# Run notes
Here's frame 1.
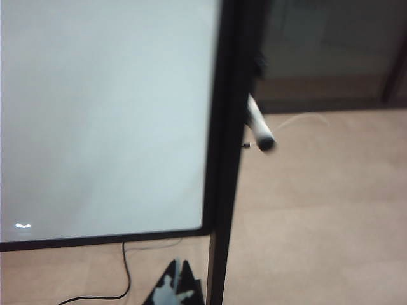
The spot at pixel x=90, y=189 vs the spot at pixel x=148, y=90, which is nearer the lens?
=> the spot at pixel x=148, y=90
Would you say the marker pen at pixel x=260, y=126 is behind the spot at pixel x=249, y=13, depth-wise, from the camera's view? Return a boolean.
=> true
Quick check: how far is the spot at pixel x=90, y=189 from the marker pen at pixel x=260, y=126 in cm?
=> 19.5 centimeters
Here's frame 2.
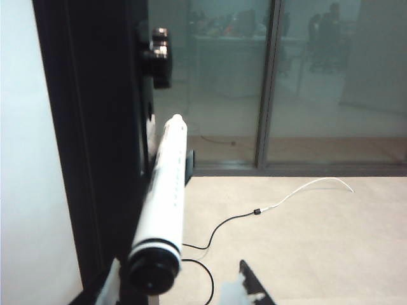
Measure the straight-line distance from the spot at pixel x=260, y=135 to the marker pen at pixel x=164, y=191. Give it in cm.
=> 167.8 centimeters
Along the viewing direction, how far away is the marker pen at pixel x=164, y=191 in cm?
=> 10.7 centimeters
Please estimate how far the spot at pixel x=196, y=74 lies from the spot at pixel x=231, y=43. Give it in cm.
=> 24.8 centimeters
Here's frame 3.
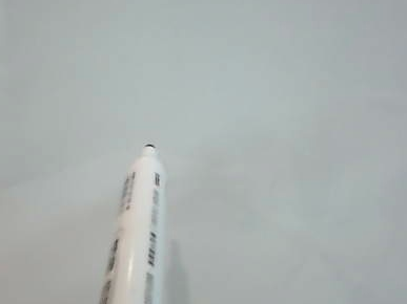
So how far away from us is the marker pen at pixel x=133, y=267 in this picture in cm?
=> 11.6 centimeters
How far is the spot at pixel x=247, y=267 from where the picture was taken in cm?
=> 28.7 centimeters
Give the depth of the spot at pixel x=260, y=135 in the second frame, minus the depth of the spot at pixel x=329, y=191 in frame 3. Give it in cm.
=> 149.9 centimeters
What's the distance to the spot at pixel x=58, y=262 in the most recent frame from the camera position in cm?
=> 40.4 centimeters
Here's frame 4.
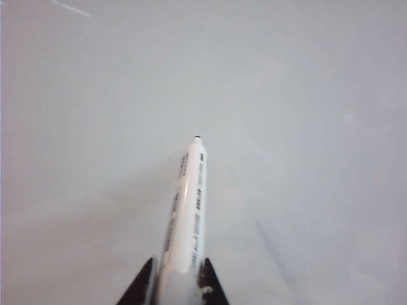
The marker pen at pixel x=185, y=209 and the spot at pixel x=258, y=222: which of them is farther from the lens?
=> the spot at pixel x=258, y=222
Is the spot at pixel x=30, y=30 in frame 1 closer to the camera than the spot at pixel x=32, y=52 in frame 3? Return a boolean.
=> true
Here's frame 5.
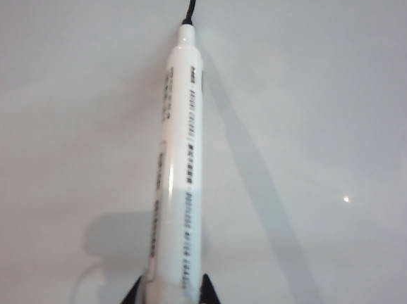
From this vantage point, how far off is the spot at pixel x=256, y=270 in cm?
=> 19.0 centimeters
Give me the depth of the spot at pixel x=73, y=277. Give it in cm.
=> 27.3 centimeters
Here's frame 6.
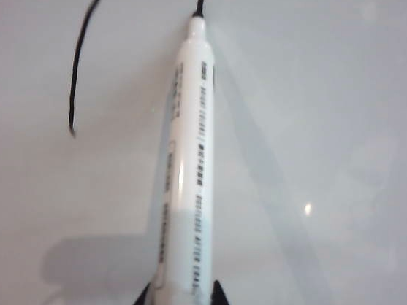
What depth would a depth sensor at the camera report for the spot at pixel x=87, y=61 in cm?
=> 17.4 centimeters
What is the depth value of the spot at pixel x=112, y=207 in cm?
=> 20.1 centimeters
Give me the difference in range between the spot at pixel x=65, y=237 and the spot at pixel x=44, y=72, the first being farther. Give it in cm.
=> 3.6 centimeters
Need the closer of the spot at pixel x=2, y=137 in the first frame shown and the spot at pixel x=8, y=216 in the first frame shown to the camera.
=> the spot at pixel x=2, y=137 in the first frame shown
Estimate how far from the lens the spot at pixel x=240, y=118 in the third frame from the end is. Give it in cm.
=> 21.6 centimeters
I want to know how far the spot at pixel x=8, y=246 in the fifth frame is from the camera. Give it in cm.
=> 30.0 centimeters
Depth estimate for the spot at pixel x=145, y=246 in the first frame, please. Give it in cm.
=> 114.7 centimeters
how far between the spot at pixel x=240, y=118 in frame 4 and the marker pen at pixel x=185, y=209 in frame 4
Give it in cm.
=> 11.3 centimeters
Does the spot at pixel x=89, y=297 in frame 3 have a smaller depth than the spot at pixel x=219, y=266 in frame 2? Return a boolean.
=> true
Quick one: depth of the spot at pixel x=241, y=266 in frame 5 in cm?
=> 19.2 centimeters
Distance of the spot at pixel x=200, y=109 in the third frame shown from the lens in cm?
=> 28.5 centimeters
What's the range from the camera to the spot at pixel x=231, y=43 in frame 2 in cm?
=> 155.6 centimeters
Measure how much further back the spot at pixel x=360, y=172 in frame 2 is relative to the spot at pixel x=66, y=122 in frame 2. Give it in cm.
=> 175.1 centimeters
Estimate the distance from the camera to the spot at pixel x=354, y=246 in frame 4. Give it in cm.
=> 19.3 centimeters
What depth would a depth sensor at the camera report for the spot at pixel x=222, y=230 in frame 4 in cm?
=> 22.5 centimeters
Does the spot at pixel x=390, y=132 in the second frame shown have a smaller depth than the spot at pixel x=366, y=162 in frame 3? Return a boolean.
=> false
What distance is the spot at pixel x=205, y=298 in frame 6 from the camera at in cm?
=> 8.6 centimeters
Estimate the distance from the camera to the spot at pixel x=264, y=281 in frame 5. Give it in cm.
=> 18.9 centimeters
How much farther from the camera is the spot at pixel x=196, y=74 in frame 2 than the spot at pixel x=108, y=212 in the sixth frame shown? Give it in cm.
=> 142.1 centimeters
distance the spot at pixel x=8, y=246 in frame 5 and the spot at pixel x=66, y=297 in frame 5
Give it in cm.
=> 7.3 centimeters
